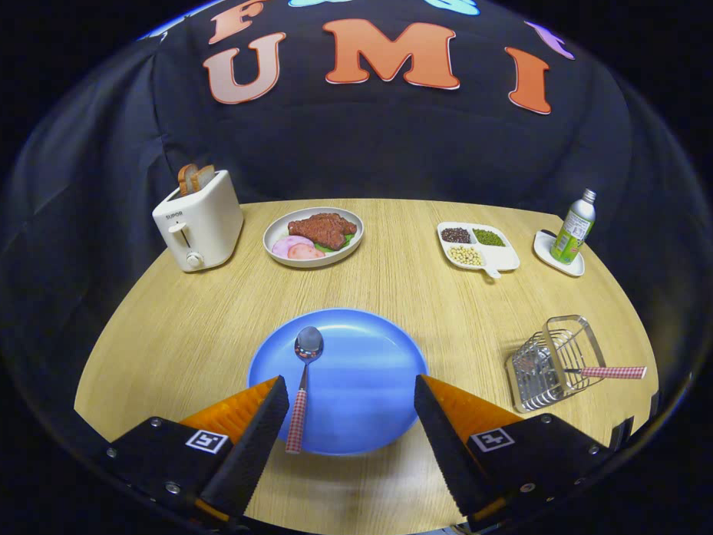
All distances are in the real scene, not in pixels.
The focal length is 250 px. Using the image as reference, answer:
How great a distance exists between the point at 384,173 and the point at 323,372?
24.83 inches

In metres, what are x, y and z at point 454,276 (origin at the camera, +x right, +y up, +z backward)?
(0.167, -0.016, -0.406)

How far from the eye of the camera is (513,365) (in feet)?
0.78

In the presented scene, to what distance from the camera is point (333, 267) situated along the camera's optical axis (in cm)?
43.7

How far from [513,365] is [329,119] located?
29.30 inches

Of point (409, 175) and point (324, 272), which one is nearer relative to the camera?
point (324, 272)

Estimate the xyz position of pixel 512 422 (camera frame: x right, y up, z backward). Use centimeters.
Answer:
(6.6, -7.3, -7.0)

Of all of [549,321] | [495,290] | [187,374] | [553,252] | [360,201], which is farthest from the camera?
[360,201]

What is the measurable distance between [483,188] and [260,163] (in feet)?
2.31

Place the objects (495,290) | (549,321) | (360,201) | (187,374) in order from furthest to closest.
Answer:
(360,201) → (495,290) → (187,374) → (549,321)

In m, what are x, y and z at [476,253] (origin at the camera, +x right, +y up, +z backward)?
(0.221, 0.032, -0.429)

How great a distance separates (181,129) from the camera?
59.1 centimetres

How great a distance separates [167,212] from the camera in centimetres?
33.9

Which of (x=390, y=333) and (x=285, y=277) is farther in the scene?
(x=285, y=277)

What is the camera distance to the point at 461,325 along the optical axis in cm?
32.7

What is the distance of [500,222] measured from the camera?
1.798 feet

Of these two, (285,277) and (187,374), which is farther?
(285,277)

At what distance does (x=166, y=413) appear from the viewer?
196 millimetres

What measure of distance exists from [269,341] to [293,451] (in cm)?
15.6

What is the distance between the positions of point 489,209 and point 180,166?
3.427 ft

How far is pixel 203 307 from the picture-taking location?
0.36m

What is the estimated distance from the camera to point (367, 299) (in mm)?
374

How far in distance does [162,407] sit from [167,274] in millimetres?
338
